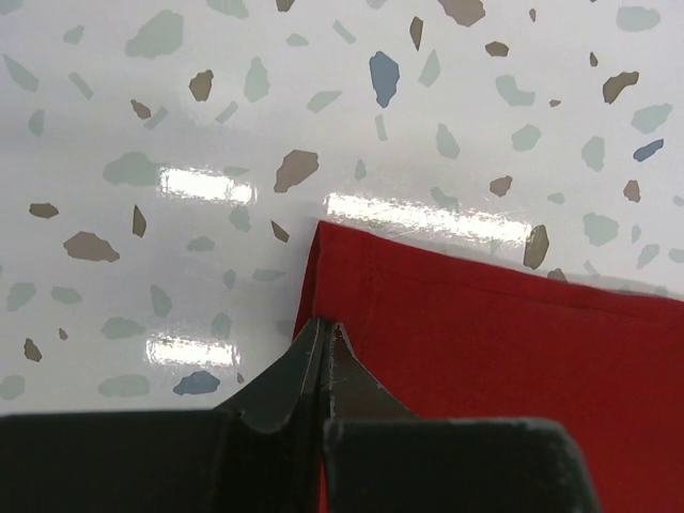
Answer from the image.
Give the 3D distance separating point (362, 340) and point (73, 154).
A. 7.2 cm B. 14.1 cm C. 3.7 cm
B
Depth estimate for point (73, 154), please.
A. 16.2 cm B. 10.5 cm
A
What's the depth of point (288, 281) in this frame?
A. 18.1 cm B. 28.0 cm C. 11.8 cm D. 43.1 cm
A
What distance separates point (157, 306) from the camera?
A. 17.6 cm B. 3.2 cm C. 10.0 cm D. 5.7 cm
A
